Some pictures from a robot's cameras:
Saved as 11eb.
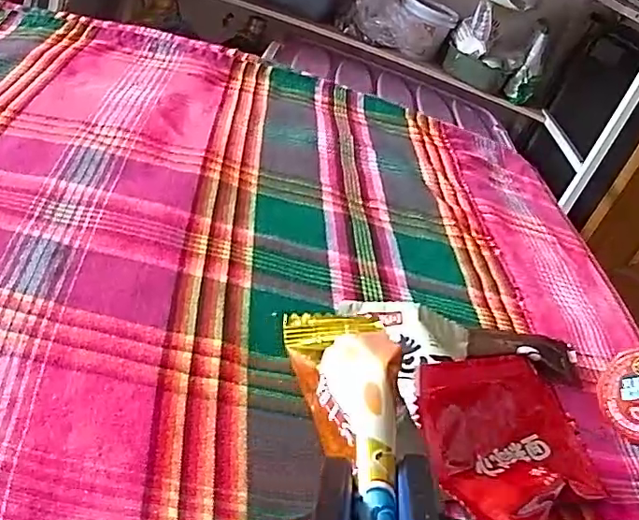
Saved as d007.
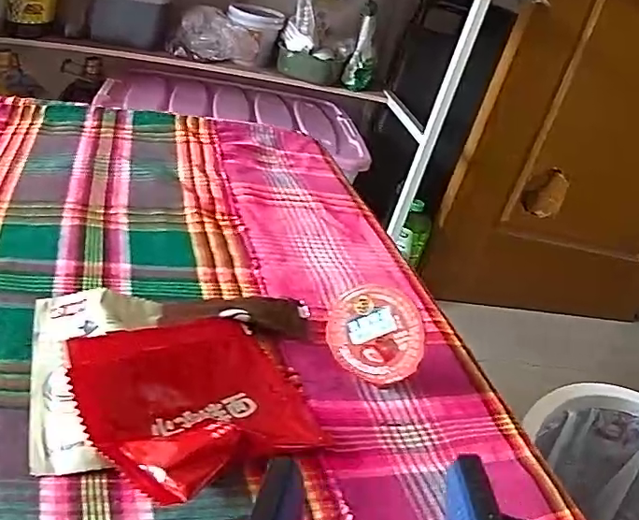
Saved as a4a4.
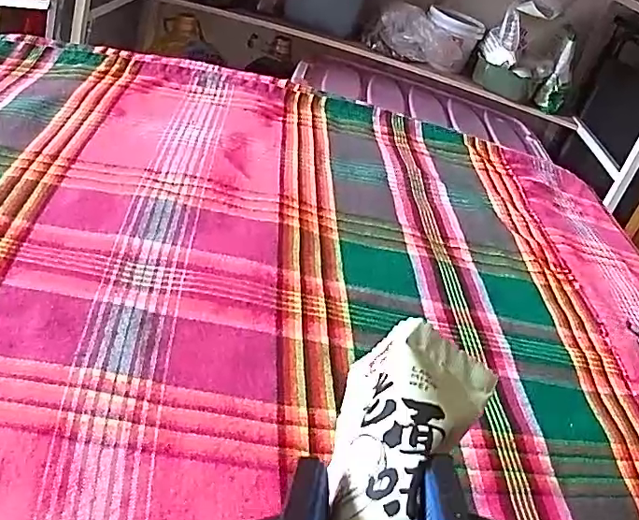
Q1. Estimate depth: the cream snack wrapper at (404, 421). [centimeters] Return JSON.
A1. {"result_cm": 11.1}

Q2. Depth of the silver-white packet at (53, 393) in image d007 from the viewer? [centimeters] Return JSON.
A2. {"result_cm": 19.9}

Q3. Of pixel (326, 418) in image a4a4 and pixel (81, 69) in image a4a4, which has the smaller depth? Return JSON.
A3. {"result": "pixel (326, 418) in image a4a4"}

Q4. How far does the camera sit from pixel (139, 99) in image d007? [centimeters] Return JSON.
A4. {"result_cm": 105.0}

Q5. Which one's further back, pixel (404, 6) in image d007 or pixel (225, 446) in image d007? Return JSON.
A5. {"result": "pixel (404, 6) in image d007"}

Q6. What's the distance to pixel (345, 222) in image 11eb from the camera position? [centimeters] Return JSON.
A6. {"result_cm": 29.8}

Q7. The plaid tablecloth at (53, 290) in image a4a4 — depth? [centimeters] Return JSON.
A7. {"result_cm": 20.2}

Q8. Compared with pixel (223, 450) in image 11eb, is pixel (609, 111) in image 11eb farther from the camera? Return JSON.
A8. {"result": true}

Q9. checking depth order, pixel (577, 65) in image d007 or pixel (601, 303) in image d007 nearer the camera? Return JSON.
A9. {"result": "pixel (577, 65) in image d007"}

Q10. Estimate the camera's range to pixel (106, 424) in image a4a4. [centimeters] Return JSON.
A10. {"result_cm": 16.3}

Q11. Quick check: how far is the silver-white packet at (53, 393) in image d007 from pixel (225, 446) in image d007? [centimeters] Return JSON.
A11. {"result_cm": 7.2}

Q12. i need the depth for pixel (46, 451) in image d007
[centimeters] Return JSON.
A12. {"result_cm": 18.1}

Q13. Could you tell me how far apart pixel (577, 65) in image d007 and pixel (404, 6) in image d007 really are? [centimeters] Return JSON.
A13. {"result_cm": 44.8}

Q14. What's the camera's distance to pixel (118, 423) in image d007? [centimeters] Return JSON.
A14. {"result_cm": 18.7}

